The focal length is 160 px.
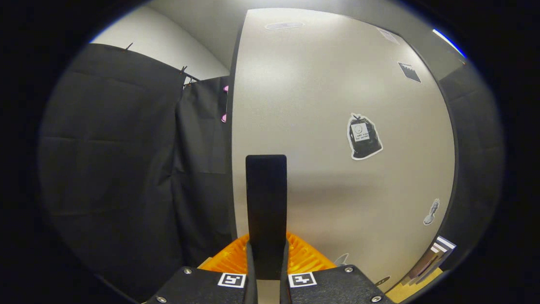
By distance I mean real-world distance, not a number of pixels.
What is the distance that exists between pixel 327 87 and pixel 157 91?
1071 millimetres

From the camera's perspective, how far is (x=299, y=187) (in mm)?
157

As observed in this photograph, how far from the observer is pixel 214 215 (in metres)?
0.734

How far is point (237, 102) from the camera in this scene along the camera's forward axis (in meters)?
0.171

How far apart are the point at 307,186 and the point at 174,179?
0.866 m

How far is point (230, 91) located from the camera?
0.173 metres

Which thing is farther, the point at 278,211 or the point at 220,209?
the point at 220,209

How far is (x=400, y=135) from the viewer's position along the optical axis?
0.146m

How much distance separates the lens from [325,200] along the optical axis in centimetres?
15.4

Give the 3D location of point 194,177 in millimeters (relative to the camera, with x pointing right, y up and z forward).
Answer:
(-410, -151, 792)

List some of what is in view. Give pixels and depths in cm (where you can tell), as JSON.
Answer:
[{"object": "cabinet door", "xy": [335, 105], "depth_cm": 15.9}, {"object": "handle", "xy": [265, 211], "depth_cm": 11.7}, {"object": "cloth wall", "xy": [116, 153]}, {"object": "smaller sticker", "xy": [432, 211]}]

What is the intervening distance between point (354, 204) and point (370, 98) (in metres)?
0.144

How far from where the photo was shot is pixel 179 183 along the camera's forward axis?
2.573 feet

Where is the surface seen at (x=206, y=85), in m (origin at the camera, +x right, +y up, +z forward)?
(-0.475, 0.583, 1.046)

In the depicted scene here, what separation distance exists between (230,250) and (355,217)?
5.44 inches

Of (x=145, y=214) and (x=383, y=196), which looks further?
(x=145, y=214)

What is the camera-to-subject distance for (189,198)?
76.1 cm

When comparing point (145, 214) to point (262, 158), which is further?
point (145, 214)
